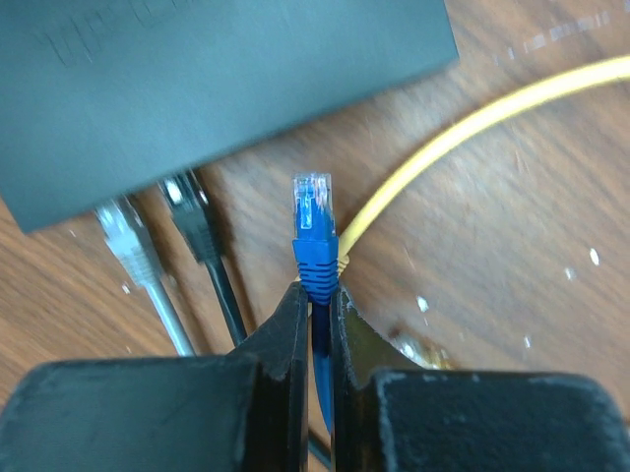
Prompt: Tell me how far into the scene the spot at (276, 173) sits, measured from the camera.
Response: Around 14.9 cm.

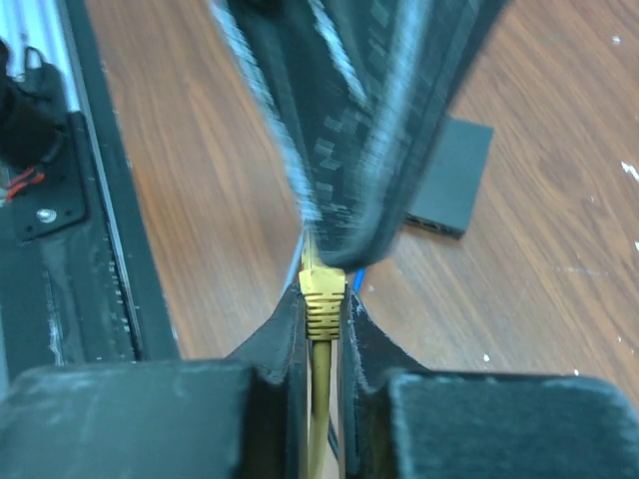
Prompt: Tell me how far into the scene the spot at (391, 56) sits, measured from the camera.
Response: Around 8.1 cm.

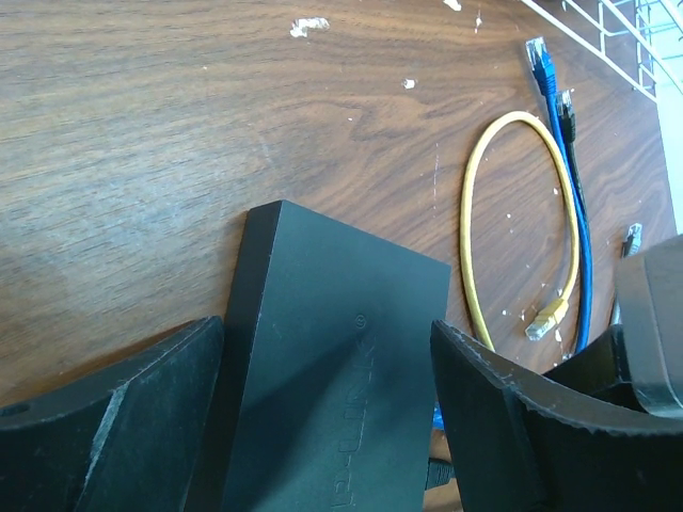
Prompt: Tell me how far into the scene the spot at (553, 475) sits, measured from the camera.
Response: Around 6.3 cm.

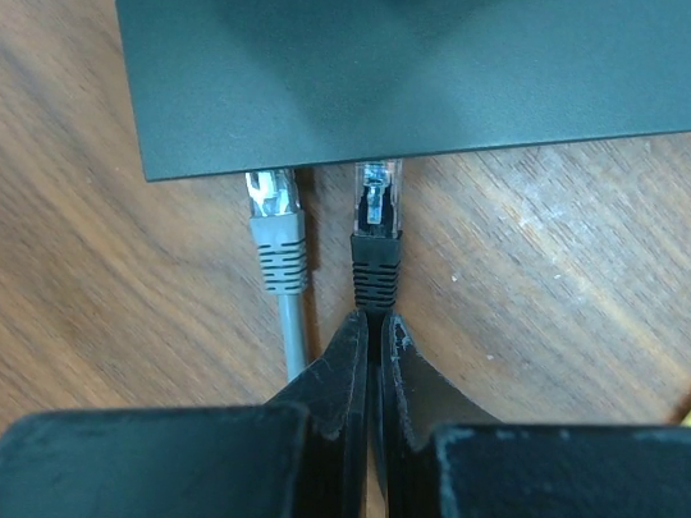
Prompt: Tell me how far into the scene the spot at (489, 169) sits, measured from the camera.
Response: Around 13.9 cm.

